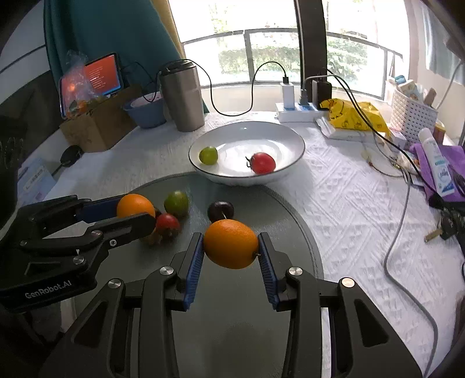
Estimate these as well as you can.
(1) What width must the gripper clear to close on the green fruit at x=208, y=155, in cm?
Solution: 2.9 centimetres.
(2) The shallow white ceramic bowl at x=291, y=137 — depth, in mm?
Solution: 276 millimetres.
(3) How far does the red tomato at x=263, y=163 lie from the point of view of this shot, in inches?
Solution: 8.7 inches.
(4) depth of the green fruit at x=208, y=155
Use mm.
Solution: 258 millimetres.
